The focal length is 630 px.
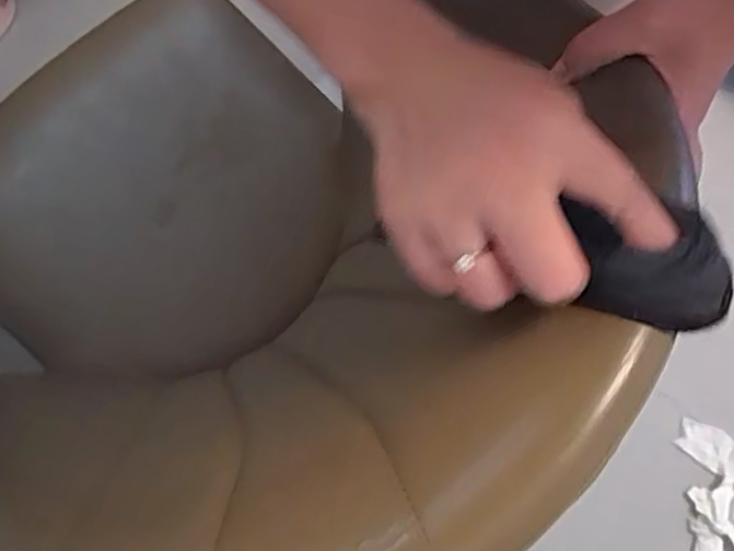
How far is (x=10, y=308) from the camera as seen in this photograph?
26.71 inches

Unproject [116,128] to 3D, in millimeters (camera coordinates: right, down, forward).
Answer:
(-317, -185, 744)

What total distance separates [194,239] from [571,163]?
52.1cm

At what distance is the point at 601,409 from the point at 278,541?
132mm

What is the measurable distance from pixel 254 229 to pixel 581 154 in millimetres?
494

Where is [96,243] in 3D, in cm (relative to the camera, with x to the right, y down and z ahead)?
(-32.6, -4.0, 71.7)

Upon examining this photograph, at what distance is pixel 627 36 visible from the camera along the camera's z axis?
0.32 m

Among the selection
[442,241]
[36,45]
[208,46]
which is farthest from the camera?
[36,45]

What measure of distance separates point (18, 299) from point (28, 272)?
32 mm

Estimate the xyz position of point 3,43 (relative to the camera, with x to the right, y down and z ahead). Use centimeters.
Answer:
(-76.7, -48.9, 121.1)

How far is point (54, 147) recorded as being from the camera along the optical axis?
71.9 cm

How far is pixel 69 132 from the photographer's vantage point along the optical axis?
2.385ft

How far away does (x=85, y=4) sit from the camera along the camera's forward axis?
129.7 cm

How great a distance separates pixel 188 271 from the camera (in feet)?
2.19

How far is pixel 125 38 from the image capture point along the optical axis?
0.76 metres

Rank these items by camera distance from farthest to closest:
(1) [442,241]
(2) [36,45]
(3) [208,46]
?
(2) [36,45] > (3) [208,46] > (1) [442,241]

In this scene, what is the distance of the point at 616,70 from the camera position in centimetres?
32.4

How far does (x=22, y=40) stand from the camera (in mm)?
1233

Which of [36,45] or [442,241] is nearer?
[442,241]

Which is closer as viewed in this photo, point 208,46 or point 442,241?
point 442,241

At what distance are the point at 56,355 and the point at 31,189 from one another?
200mm

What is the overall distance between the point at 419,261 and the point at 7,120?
2.176ft
